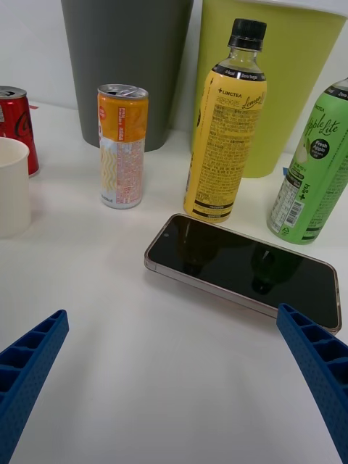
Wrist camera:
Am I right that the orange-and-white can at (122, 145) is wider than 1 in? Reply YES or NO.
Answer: YES
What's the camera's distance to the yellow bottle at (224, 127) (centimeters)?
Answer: 28.1 cm
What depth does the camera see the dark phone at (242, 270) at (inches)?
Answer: 9.5 in
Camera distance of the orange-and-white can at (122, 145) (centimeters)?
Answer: 30.2 cm
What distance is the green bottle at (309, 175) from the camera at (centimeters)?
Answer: 29.4 cm
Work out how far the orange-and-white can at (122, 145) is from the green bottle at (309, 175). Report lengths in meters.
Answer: 0.199 m
